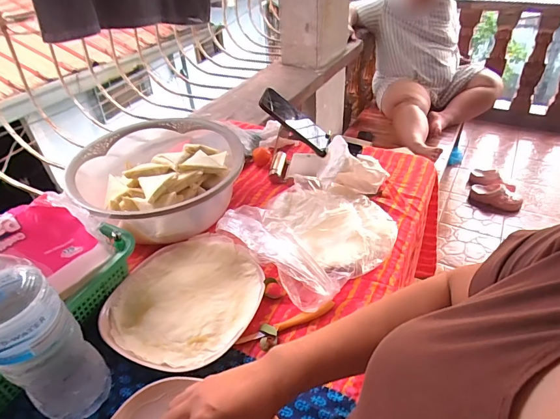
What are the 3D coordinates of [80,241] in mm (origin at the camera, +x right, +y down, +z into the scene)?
(-263, 42, 483)

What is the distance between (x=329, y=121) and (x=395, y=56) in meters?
0.555

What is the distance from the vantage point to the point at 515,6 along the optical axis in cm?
223.9

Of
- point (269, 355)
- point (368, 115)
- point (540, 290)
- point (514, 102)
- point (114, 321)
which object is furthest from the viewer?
point (514, 102)

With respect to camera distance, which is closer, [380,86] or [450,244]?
[450,244]

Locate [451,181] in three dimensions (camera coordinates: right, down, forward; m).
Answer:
(0.994, -0.160, 2.127)

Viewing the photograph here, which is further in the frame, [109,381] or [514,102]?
[514,102]

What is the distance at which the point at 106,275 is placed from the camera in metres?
0.527

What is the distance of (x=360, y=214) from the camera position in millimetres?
632

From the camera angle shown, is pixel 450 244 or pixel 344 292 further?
pixel 450 244

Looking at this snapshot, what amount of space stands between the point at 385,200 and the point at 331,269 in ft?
0.731

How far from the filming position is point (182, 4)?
1.169m

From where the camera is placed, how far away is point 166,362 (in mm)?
468

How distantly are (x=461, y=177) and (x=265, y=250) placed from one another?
6.423 ft

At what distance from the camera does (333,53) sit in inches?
60.11

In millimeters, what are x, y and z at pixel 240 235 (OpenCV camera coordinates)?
(-59, 39, 550)

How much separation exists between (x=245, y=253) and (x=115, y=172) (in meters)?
0.617

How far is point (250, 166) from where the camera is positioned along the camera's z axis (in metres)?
0.821

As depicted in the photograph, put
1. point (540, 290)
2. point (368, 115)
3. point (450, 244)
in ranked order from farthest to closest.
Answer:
point (368, 115)
point (450, 244)
point (540, 290)

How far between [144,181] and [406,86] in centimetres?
167.2

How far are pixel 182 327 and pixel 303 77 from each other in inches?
45.39

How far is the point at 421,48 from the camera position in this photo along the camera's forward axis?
191.0cm

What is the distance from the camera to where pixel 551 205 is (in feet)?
6.253
